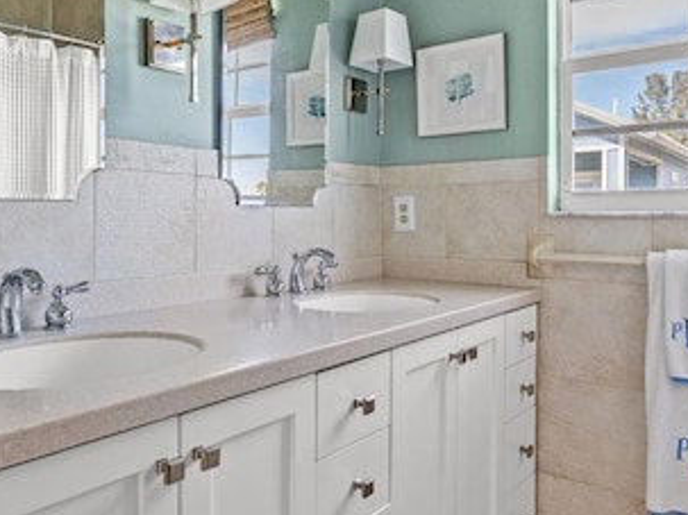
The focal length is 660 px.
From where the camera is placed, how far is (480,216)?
7.27ft

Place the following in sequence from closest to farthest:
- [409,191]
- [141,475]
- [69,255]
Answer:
[141,475] → [69,255] → [409,191]

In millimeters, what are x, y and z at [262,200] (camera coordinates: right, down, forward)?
(-246, -166, 1906)

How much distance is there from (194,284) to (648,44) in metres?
1.48

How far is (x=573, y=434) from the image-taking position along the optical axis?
2091 millimetres

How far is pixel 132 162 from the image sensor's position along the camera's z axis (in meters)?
1.53

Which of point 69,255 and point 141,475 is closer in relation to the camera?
point 141,475

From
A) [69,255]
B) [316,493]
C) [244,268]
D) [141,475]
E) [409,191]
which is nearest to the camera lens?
[141,475]

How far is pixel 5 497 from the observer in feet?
2.27

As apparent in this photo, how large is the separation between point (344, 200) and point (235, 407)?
1.36 m

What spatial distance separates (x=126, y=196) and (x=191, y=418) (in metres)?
0.77

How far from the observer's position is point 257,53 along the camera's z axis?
1.90m

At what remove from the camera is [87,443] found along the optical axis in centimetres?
78

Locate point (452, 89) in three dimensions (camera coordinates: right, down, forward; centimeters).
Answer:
(36, -57, 225)

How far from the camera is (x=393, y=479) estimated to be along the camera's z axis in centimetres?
140

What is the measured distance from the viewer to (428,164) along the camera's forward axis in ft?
7.64

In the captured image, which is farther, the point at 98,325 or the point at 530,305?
the point at 530,305

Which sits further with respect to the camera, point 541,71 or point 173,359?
point 541,71

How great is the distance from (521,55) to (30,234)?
157cm

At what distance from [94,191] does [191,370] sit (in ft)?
2.20

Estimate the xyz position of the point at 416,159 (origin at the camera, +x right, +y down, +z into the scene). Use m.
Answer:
(0.25, -0.35, 2.36)

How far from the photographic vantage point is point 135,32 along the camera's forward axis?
1541 mm

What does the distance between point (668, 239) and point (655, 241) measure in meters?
0.03
